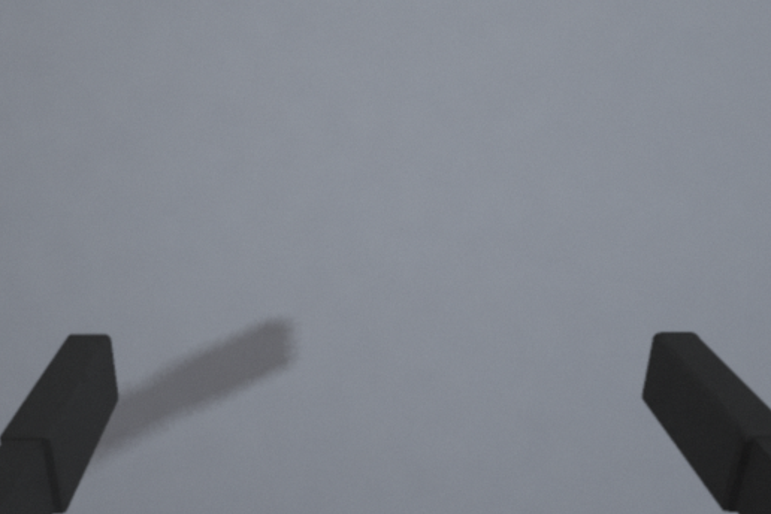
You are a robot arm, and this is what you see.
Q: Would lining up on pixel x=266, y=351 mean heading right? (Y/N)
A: N
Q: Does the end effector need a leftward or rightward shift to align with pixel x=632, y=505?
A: Right
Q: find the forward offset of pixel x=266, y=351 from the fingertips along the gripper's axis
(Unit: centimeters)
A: ~7.0 cm
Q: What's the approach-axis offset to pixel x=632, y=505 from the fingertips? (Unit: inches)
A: ~2.7 in
